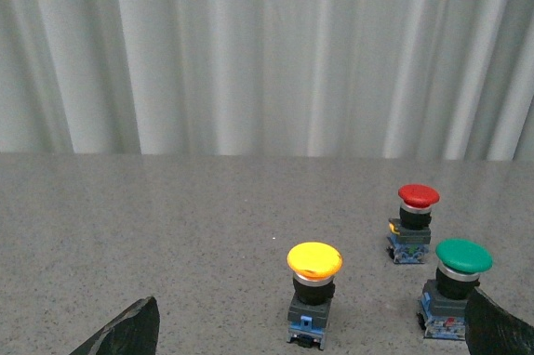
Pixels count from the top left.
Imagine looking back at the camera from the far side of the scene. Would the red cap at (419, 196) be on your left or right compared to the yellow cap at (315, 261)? Left
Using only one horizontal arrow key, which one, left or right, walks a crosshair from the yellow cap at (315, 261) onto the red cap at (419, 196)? Right
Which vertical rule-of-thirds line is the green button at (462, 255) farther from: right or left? Left
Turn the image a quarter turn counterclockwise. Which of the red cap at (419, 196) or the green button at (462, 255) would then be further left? The red cap
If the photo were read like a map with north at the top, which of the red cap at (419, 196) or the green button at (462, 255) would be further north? The red cap
